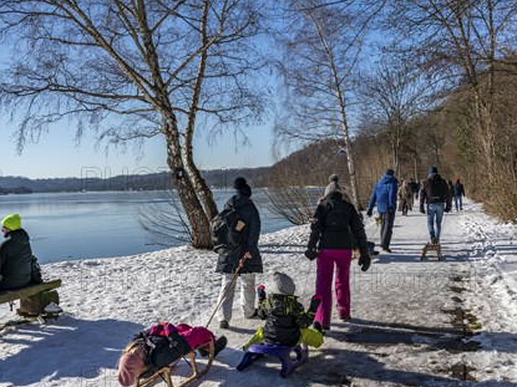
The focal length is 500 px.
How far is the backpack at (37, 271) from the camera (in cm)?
694.1
